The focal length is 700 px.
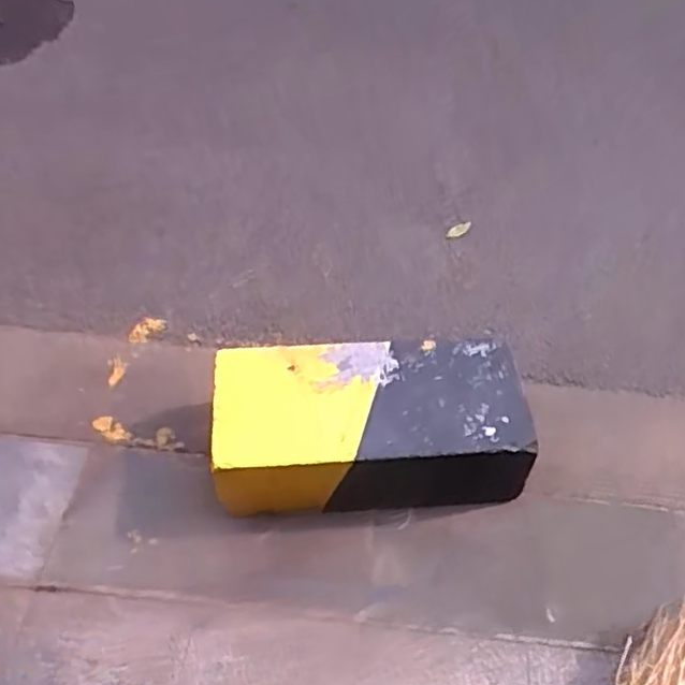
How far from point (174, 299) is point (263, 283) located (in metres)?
0.230

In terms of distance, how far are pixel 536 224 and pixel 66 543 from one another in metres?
1.381

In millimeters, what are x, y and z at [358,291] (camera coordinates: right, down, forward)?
(41, -125, 1840)

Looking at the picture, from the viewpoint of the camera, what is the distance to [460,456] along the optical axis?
4.129 ft

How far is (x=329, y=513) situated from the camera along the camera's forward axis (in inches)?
53.75

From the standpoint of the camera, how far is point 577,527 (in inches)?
53.57

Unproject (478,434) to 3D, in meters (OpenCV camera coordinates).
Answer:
(0.249, 0.170, 1.273)

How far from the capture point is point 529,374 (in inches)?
64.56

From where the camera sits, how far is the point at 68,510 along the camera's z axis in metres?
1.351

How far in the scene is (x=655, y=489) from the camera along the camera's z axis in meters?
1.413

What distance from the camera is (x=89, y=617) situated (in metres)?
1.221

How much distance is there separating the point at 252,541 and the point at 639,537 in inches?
30.18

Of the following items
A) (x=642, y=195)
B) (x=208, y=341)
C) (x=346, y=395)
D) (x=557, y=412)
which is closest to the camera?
(x=346, y=395)

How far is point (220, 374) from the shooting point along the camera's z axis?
54.22 inches

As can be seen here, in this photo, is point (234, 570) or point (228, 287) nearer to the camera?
point (234, 570)

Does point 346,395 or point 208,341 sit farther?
point 208,341

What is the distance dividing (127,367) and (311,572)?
64.0cm

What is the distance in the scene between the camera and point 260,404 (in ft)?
4.347

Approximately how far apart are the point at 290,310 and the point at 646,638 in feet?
3.677

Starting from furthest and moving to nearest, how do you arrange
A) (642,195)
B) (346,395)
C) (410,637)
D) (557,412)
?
(642,195) → (557,412) → (346,395) → (410,637)

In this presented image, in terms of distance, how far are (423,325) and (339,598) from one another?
2.522 ft

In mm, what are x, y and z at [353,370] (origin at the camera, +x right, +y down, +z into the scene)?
(22, 59, 1372)

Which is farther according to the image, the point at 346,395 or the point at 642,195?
the point at 642,195
